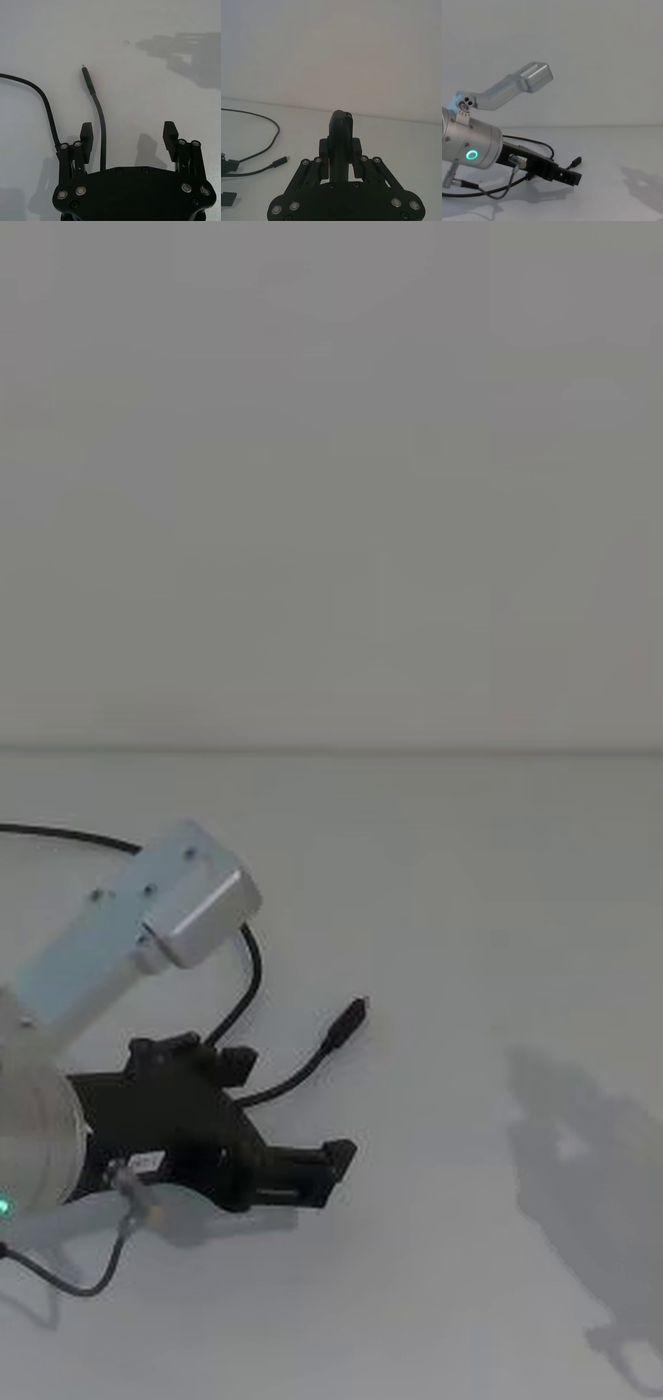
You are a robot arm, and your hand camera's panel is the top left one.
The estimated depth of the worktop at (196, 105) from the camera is 20.4 cm.
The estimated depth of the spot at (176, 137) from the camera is 15.3 cm.
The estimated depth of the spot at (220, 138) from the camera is 18.4 cm.
